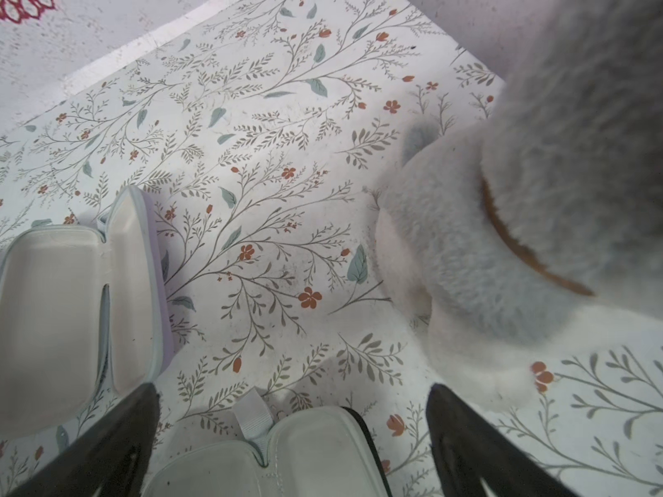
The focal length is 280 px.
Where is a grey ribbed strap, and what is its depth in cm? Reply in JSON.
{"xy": [250, 409], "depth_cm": 21.4}
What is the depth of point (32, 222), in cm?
35.9
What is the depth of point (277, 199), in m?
0.287
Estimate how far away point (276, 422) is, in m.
0.213
